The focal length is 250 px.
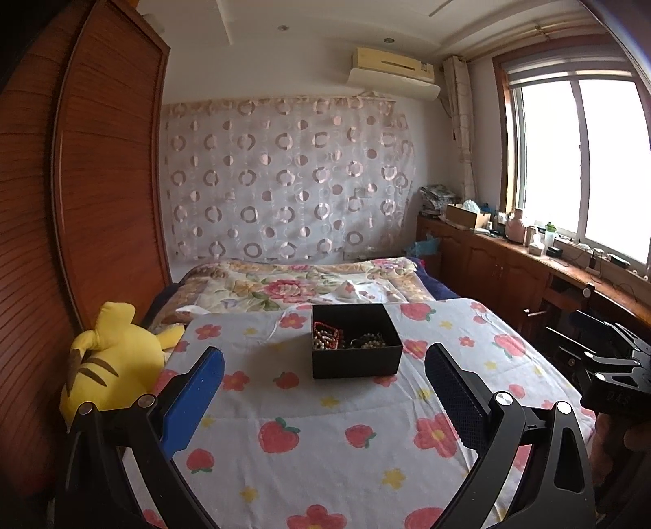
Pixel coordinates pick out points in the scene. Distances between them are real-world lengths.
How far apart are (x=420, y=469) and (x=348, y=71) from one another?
257.8 centimetres

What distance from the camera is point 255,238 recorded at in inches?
84.26

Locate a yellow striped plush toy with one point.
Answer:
[110,362]

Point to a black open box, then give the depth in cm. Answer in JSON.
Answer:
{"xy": [356, 358], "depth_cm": 33.1}

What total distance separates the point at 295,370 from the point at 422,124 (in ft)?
8.231

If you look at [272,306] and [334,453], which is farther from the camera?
[272,306]

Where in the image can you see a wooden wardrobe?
[81, 203]

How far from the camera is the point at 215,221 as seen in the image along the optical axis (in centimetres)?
201.7

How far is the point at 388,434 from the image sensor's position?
251 millimetres

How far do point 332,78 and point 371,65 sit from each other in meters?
0.373

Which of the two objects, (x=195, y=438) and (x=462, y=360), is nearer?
(x=195, y=438)

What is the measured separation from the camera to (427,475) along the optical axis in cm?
19.0

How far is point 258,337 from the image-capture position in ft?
1.434

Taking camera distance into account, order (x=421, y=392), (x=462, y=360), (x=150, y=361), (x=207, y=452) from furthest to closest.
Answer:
(x=150, y=361)
(x=462, y=360)
(x=421, y=392)
(x=207, y=452)

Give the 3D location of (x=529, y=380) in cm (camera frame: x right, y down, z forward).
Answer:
(34.3, 17.5, 28.9)

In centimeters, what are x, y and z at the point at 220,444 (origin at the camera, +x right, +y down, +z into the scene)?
(-12.3, 19.7, 22.7)

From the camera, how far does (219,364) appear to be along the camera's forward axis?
0.353ft

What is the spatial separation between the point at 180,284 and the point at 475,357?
136.9 cm

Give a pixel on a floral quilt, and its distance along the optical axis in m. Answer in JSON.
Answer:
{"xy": [293, 285], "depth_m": 1.319}

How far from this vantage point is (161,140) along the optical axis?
163.2 cm

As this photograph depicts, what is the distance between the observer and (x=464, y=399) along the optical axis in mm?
72
